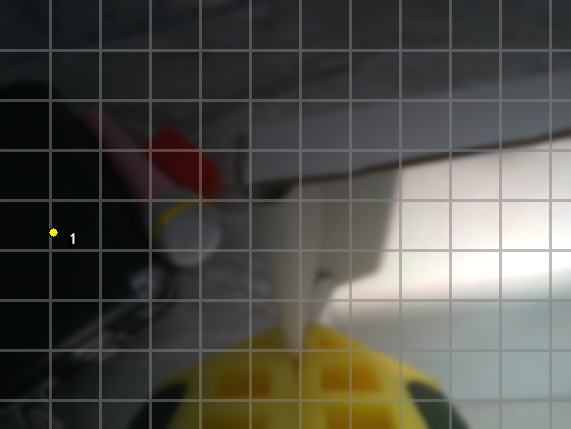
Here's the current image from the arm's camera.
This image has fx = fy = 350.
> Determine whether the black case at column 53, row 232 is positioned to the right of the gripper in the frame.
No.
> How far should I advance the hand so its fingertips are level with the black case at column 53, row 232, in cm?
11.7 cm.
